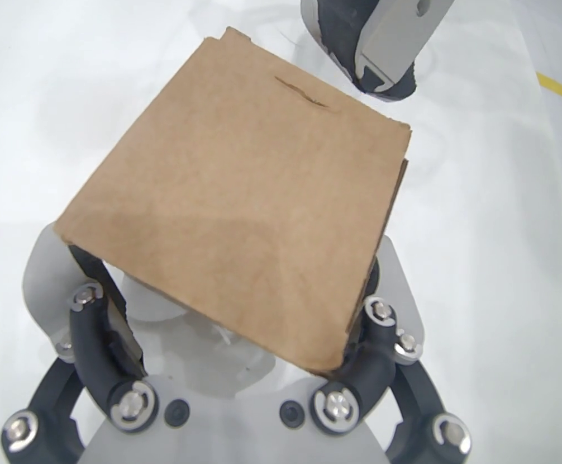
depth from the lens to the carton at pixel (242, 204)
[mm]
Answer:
86 millimeters
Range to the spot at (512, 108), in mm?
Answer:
282 millimeters
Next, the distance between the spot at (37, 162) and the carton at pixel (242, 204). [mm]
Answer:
129 millimeters
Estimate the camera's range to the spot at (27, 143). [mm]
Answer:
124 millimeters
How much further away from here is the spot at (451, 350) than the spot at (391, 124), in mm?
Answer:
65 millimeters
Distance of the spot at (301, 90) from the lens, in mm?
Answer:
106 millimeters
